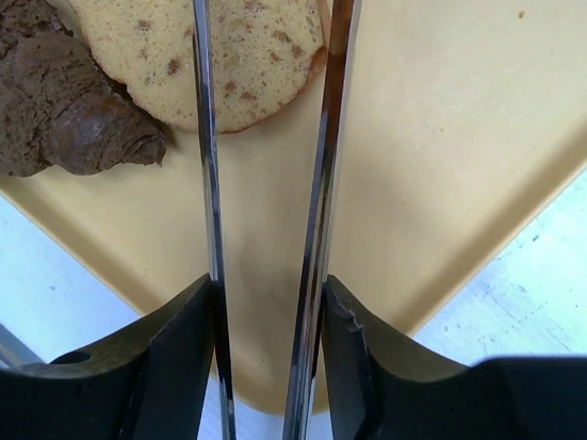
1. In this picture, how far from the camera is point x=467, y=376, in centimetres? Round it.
The depth is 4 centimetres.
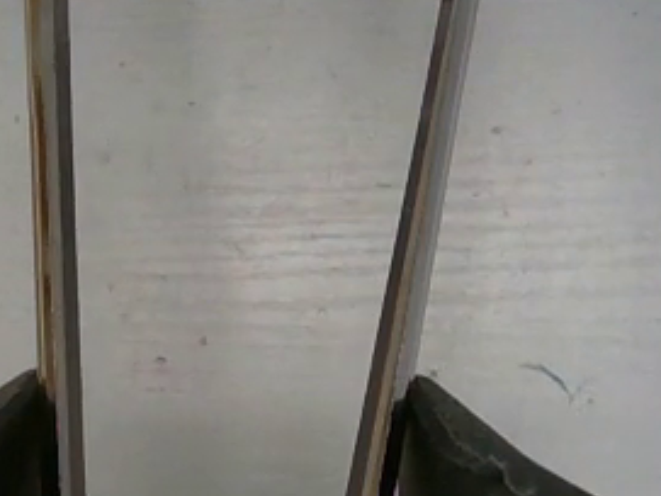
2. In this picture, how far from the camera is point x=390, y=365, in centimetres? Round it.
The depth is 22 centimetres.
